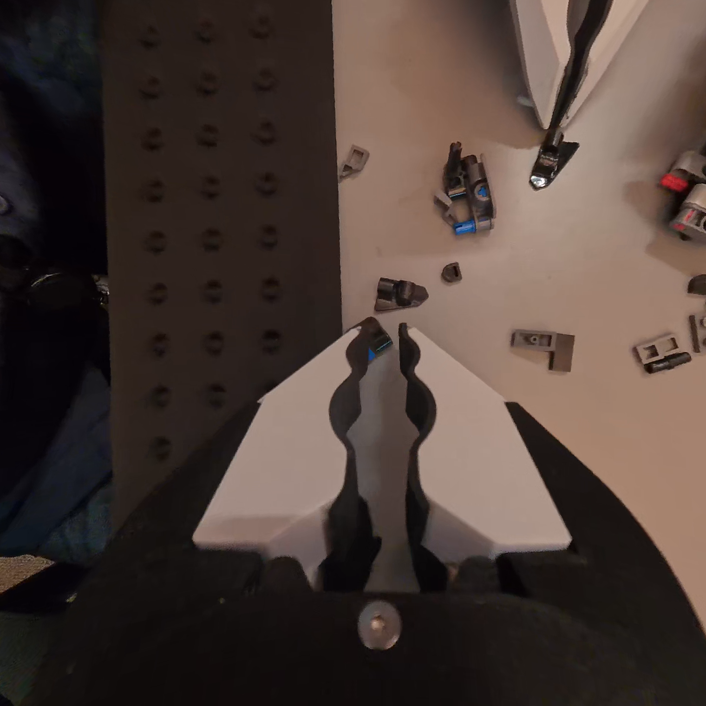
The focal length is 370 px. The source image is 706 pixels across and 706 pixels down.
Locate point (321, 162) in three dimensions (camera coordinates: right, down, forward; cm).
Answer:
(-1.2, -8.2, 16.7)

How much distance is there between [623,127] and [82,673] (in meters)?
0.230

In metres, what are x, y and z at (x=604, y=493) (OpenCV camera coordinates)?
(0.049, 0.027, 0.067)

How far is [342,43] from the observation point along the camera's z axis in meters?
0.178

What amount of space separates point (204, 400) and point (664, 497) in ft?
0.646

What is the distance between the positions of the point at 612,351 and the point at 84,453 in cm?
33.0

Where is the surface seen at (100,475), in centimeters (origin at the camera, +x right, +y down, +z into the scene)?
(-17.7, 8.8, 28.0)

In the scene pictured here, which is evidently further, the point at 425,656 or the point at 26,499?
the point at 26,499

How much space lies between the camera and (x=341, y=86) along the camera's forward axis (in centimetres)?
17.8

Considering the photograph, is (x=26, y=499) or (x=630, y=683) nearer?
(x=630, y=683)

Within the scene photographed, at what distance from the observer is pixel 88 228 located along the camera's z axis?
232 millimetres

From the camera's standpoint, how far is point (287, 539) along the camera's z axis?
64 mm

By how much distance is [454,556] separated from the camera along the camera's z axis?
0.068 metres

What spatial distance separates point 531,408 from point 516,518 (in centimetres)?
10.5

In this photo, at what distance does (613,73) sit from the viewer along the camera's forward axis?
0.513 ft

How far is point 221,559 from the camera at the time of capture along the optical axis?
0.062 meters

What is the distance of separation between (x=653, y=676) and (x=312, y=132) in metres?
0.190

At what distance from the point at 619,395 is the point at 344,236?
139mm

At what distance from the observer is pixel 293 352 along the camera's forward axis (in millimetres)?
156

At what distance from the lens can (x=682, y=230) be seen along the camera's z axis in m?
0.140
